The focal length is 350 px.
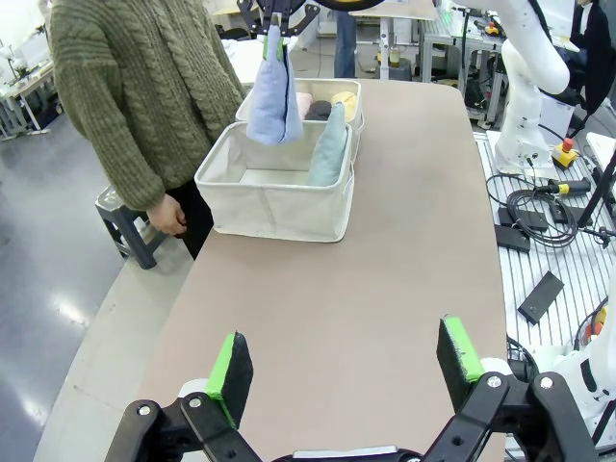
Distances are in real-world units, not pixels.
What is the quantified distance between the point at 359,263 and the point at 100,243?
2020mm

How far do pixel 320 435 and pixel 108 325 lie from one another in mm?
1565

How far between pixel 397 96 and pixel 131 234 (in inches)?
56.53

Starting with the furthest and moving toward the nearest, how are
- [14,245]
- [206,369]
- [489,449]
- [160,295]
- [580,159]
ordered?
[14,245]
[160,295]
[580,159]
[206,369]
[489,449]

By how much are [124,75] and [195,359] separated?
1.920 ft

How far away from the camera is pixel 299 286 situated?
0.62 meters

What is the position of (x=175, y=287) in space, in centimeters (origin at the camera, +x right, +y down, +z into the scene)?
(-67.8, 27.0, 171.5)

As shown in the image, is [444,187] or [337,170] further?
[444,187]

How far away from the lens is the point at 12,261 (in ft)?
6.65

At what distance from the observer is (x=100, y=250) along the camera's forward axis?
6.526 feet

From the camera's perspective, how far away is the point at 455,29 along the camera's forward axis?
6.971 feet

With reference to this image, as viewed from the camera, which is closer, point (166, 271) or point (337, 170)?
point (337, 170)

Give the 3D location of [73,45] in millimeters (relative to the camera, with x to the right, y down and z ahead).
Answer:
(-445, -362, 491)

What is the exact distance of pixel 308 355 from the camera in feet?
1.75

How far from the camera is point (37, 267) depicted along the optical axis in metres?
1.95

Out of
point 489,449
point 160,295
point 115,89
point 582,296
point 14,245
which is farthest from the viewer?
point 14,245

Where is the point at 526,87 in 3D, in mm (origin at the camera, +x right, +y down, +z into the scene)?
(648, -435, 816)

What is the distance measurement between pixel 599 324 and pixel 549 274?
0.19 m

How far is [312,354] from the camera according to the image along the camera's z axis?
534 millimetres

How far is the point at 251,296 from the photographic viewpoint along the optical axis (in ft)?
2.02

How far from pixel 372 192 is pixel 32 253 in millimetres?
2572

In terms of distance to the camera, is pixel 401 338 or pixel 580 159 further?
pixel 580 159

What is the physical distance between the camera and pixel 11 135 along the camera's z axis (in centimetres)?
374.9
